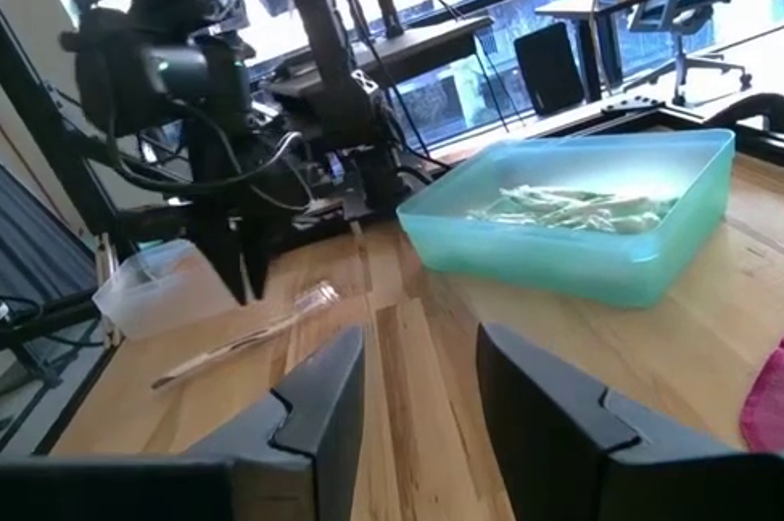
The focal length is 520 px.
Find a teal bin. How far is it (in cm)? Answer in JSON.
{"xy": [617, 269], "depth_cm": 37.1}
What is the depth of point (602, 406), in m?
0.068
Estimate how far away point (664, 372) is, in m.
0.325
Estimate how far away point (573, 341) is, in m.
0.375
